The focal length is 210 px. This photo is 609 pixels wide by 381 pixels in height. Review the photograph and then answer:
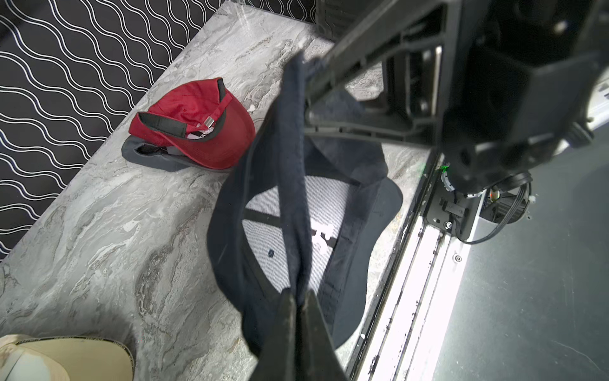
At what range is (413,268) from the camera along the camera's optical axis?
0.36 m

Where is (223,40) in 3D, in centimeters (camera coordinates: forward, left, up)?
(61.2, 22.0, 37.7)

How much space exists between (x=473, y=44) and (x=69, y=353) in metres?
0.57

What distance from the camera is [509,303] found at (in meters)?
0.32

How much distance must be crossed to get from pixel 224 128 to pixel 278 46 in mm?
278

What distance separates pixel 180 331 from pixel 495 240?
21.77 inches

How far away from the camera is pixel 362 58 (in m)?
0.10

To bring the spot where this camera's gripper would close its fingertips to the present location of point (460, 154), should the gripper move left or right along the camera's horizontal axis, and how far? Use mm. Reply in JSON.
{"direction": "right", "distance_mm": 81}

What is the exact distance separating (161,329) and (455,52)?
512 mm

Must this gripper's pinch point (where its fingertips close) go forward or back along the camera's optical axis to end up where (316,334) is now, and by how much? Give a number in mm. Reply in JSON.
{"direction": "back", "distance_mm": 28}

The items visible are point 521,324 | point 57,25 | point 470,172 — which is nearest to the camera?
point 470,172

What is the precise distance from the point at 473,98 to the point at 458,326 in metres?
0.36

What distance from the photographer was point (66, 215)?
18.73 inches

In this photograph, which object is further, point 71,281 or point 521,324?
point 71,281

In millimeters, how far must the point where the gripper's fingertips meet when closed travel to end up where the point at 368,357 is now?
324

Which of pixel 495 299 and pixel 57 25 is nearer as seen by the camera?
pixel 495 299

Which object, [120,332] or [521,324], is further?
[120,332]

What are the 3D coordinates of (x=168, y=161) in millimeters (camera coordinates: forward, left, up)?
(431, 265, 35)

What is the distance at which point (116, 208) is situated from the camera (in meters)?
0.47

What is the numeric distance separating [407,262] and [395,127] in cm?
31.6

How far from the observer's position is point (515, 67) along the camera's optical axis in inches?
3.11

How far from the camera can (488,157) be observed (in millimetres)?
100

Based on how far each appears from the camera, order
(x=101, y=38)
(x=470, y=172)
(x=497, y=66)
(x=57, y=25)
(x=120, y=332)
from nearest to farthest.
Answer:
(x=497, y=66)
(x=470, y=172)
(x=120, y=332)
(x=57, y=25)
(x=101, y=38)

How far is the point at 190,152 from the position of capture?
409mm

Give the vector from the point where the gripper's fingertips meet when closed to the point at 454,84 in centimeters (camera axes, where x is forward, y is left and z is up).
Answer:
(0.5, -7.3, 9.2)

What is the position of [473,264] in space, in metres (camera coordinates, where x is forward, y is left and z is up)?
(0.345, -0.282, -0.128)

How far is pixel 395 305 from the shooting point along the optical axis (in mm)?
343
